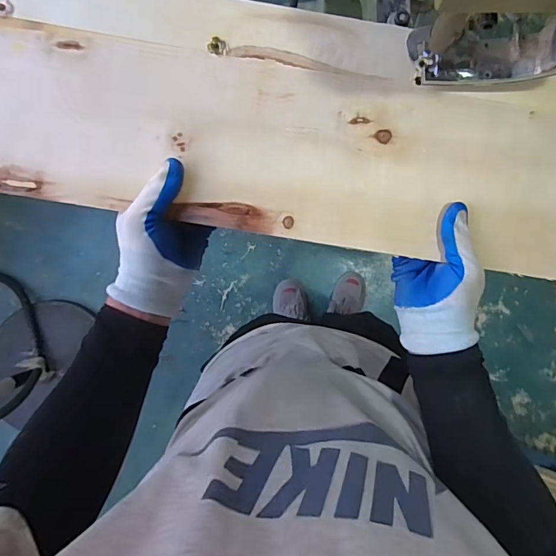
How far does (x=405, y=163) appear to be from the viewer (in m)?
0.406

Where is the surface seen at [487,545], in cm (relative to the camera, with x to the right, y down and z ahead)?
(13.1, 16.1, 28.5)

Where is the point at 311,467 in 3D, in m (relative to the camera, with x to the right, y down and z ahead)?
(0.025, 0.125, 0.316)

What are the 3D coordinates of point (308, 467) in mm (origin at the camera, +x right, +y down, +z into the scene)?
(23, 125, 315)

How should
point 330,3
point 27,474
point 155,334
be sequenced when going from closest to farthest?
point 27,474
point 155,334
point 330,3

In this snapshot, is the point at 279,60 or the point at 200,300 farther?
the point at 200,300

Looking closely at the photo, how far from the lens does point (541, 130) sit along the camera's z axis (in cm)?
39.1

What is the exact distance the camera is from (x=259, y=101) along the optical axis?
396mm

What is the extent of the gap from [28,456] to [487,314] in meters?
1.335

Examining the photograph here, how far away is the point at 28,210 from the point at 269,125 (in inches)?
51.50

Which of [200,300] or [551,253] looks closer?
[551,253]

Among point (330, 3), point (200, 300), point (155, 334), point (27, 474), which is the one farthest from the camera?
point (200, 300)

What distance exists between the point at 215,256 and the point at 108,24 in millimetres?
1048

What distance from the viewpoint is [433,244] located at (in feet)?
1.346

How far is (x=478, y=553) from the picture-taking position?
0.894 ft

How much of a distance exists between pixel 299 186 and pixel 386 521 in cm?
27.1

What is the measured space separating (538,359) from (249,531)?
1.420 meters

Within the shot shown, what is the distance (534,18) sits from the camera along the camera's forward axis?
1.106 feet

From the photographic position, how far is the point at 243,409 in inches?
14.11

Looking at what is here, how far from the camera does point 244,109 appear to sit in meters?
0.396

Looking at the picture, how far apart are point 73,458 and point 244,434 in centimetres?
16.5

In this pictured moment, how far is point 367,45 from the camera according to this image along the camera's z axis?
15.04 inches
